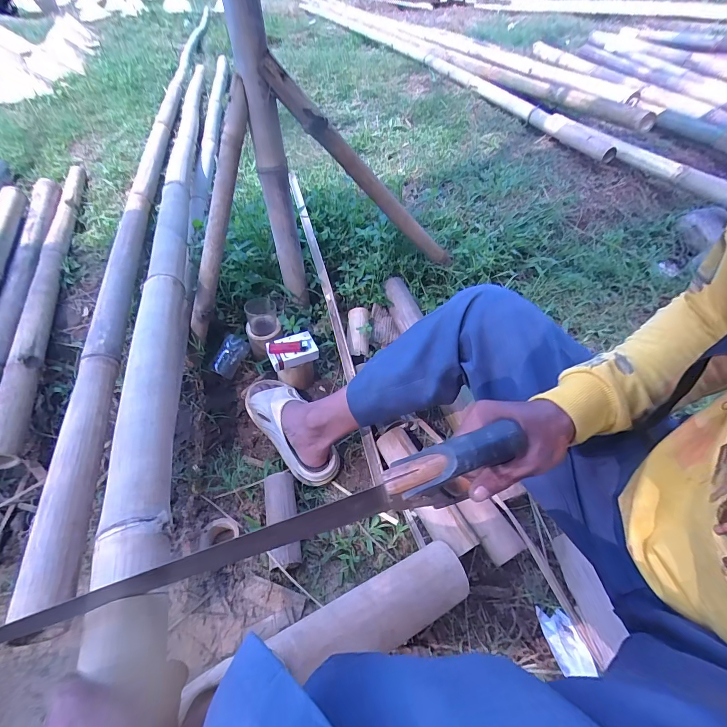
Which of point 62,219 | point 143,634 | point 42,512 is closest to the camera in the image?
point 143,634

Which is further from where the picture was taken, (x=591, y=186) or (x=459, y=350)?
(x=591, y=186)

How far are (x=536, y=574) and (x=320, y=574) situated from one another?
35.9 centimetres

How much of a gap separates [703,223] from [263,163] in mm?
1371

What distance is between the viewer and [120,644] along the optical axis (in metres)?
0.28

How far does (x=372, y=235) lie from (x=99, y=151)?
1.25 meters

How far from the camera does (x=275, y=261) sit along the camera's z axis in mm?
903

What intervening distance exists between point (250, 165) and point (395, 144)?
1.899ft

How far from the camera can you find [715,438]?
0.931 feet

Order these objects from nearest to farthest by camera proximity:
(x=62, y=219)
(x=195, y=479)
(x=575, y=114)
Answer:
(x=195, y=479) → (x=62, y=219) → (x=575, y=114)

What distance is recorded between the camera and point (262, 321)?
2.623ft

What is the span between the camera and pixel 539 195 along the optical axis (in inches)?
46.10

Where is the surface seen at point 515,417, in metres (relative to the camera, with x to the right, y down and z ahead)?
(0.136, 0.048, 0.310)

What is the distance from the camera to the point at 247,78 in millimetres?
549

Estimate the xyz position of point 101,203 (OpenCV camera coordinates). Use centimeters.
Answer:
(-86.0, -52.4, 114.0)

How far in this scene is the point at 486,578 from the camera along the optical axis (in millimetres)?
583

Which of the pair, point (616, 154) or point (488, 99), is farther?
point (488, 99)

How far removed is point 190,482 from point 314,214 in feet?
2.52

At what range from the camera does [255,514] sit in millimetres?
622

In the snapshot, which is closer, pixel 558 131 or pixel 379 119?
pixel 558 131

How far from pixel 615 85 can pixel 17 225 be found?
8.037 ft

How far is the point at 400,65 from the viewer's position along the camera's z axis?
6.386 ft

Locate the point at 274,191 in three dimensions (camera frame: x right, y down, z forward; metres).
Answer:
(-0.174, -0.336, 0.680)
